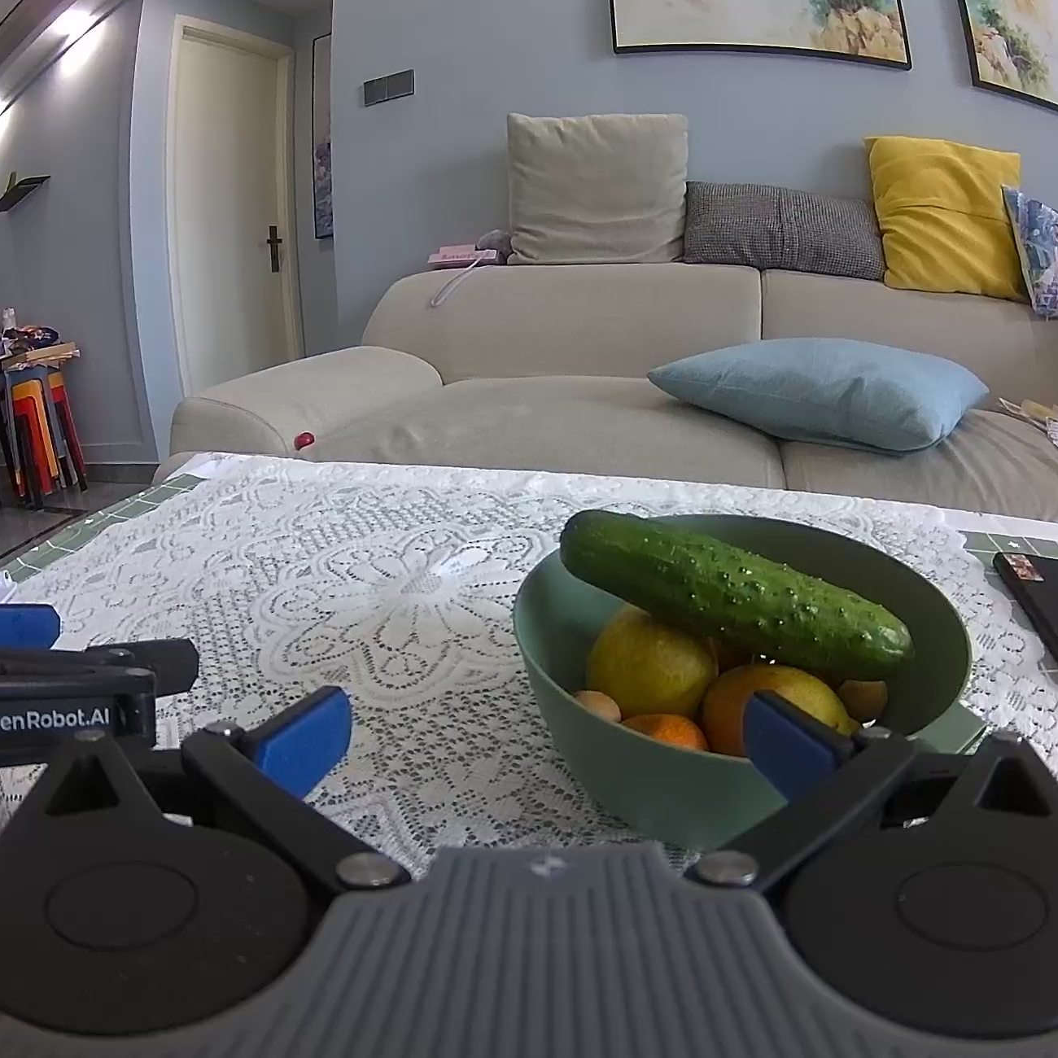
Of the cucumber and the green bowl, the one with the larger depth is the cucumber.
Seen from the camera, the yellow fruit at x=650, y=666 lies at a depth of ten inches.
The estimated distance from the cucumber at x=705, y=585 to the green bowl at x=691, y=798 is three inches.
